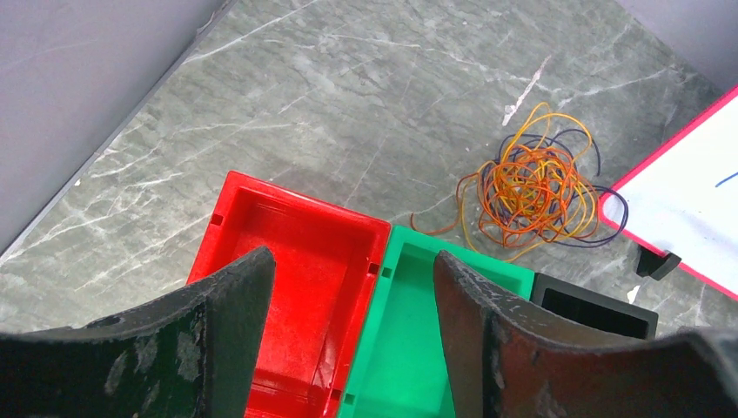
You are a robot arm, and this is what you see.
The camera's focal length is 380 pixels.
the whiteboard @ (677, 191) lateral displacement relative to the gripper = Right 11.3 in.
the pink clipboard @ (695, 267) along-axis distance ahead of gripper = 4.6 in.
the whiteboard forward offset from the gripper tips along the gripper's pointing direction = 5.9 in.
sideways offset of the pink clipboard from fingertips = Right 13.4 in.
